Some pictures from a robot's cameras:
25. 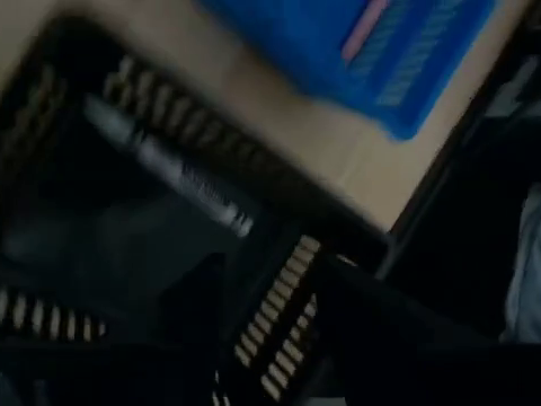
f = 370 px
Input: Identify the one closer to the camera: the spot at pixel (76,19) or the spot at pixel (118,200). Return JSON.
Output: {"estimate": "spot at pixel (76,19)"}
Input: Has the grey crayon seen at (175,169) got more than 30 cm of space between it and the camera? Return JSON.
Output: {"estimate": false}
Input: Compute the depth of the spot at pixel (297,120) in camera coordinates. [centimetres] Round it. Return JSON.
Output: {"estimate_cm": 19}
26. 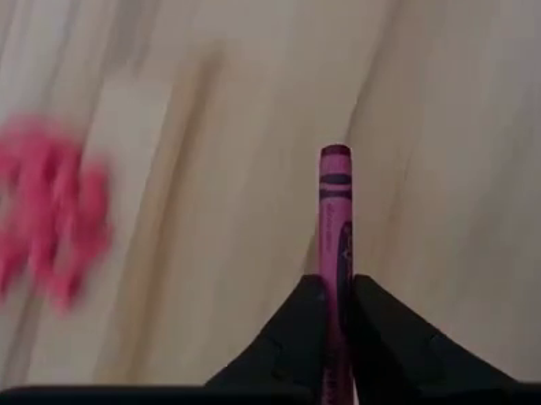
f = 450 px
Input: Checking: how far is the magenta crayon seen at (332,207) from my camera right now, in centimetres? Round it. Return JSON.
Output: {"estimate_cm": 10}
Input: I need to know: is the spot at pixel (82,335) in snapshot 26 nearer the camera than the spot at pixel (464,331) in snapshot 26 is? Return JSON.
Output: {"estimate": false}
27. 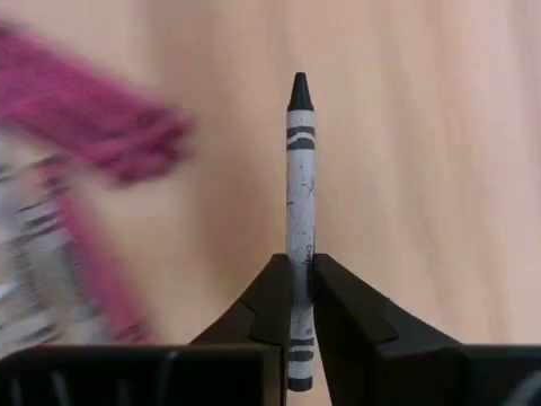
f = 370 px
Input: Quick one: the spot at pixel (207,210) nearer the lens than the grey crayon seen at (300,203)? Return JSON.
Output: {"estimate": false}
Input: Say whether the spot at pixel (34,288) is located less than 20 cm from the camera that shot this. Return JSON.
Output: {"estimate": true}
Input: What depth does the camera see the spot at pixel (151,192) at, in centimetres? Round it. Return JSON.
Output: {"estimate_cm": 14}
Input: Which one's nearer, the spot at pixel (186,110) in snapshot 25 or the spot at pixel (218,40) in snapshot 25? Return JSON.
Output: {"estimate": "spot at pixel (186,110) in snapshot 25"}
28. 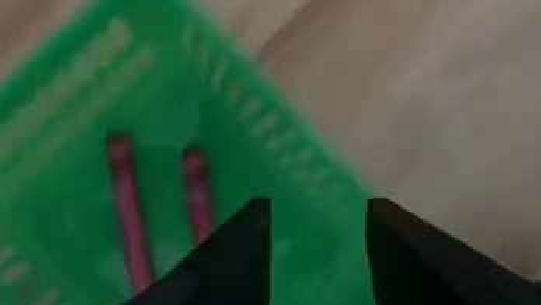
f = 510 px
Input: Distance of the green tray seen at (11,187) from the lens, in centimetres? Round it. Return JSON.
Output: {"estimate_cm": 18}
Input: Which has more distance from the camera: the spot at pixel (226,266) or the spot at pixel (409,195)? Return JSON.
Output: {"estimate": "spot at pixel (409,195)"}
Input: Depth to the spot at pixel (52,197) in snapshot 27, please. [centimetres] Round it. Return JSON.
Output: {"estimate_cm": 14}
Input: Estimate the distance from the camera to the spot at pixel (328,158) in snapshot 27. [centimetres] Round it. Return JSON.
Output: {"estimate_cm": 14}
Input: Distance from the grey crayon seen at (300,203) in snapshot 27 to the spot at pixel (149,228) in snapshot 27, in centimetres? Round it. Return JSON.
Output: {"estimate_cm": 7}
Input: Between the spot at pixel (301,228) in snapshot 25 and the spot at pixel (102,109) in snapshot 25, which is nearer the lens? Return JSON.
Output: {"estimate": "spot at pixel (102,109) in snapshot 25"}
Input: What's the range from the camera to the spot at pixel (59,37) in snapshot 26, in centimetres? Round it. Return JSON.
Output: {"estimate_cm": 25}
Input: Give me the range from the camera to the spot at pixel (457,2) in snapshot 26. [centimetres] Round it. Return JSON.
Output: {"estimate_cm": 19}
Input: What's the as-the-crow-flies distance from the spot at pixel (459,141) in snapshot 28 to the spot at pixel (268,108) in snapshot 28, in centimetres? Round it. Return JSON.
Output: {"estimate_cm": 8}
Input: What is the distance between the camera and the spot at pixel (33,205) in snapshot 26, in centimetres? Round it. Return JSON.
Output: {"estimate_cm": 24}
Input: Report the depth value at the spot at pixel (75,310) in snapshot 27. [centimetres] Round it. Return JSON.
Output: {"estimate_cm": 14}
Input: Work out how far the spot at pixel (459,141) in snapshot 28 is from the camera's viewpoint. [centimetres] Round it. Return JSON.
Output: {"estimate_cm": 20}
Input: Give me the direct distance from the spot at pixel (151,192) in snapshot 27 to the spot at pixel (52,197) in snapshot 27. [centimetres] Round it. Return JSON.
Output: {"estimate_cm": 4}
